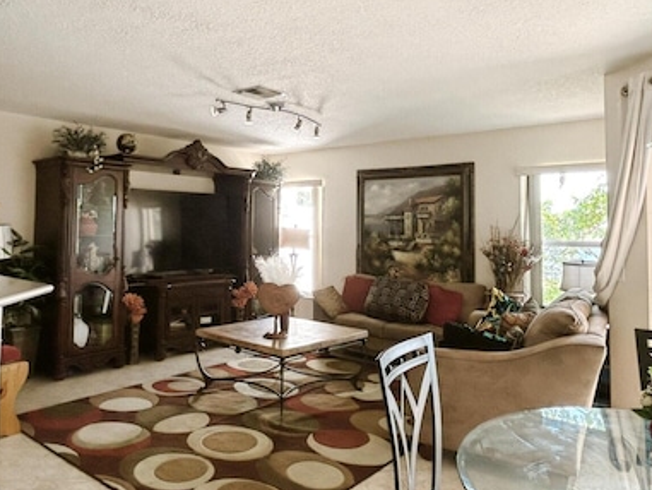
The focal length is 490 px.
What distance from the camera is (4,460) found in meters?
2.81

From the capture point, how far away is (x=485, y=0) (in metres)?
2.14

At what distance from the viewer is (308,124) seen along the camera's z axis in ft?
15.6

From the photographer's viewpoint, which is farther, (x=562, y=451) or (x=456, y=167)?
(x=456, y=167)

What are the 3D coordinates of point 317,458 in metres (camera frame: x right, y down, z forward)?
(-0.06, 1.24, 3.03)

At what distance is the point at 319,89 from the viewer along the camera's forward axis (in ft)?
11.6

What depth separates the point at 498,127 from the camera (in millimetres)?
4972

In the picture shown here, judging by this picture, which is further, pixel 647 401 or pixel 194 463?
pixel 194 463

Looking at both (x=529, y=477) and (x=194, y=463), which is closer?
(x=529, y=477)

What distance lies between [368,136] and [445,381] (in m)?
3.10

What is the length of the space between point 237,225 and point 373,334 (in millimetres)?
2012

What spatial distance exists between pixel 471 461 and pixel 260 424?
6.94 feet

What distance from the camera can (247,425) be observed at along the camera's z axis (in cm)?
343

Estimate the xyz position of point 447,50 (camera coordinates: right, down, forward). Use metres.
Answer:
(0.68, -1.10, 2.75)

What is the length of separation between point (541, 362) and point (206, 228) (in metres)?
3.93

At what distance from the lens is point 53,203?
4.28m

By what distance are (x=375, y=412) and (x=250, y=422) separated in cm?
93

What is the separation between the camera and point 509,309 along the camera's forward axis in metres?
4.06

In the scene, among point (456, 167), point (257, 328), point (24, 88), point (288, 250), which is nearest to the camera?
point (24, 88)

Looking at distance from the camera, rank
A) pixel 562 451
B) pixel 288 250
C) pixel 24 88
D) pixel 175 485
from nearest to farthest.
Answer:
pixel 562 451
pixel 175 485
pixel 24 88
pixel 288 250

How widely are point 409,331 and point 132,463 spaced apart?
8.70 feet

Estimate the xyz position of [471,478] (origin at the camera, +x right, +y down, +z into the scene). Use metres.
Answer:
(0.41, 0.65, 1.51)

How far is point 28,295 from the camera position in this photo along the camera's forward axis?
2.15 metres
